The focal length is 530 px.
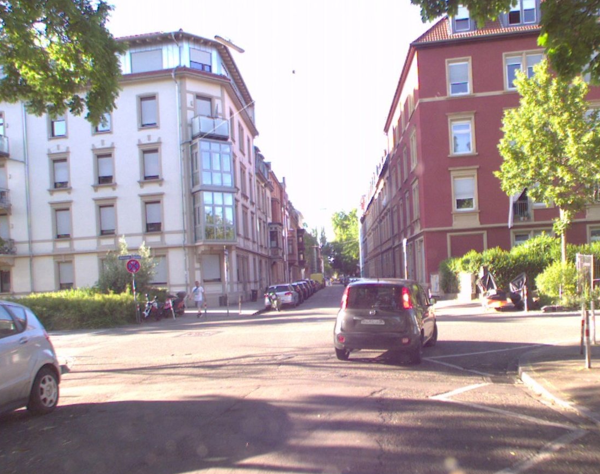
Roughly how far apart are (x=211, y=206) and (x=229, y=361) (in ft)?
77.5

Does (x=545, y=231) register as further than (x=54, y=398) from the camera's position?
Yes

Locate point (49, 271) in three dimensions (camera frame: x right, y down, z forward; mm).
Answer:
(-16283, 2294, 35602)

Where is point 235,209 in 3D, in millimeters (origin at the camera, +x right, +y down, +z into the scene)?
(-4420, -1905, 38140)

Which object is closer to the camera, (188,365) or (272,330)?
(188,365)

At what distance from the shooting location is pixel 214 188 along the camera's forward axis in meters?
33.1

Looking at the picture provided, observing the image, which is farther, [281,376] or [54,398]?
[281,376]

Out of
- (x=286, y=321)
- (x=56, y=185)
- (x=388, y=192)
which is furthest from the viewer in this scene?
(x=388, y=192)

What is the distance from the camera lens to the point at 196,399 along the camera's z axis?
682 cm

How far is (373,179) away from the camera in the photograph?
66868 mm

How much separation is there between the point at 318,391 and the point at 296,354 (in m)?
3.67

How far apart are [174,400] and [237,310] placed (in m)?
22.3

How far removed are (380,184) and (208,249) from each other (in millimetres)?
28159

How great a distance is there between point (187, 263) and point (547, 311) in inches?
861

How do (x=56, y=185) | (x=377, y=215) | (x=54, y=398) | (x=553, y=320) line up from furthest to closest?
(x=377, y=215), (x=56, y=185), (x=553, y=320), (x=54, y=398)

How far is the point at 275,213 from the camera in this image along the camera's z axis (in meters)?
58.2

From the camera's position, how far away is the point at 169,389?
764 centimetres

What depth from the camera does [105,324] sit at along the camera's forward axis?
73.6 feet

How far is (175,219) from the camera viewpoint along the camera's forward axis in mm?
33727

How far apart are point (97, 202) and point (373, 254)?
150ft

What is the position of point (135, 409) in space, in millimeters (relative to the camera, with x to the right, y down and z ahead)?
(-2058, 2155, 6669)

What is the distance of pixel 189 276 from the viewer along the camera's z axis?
109 feet

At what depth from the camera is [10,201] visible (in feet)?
120
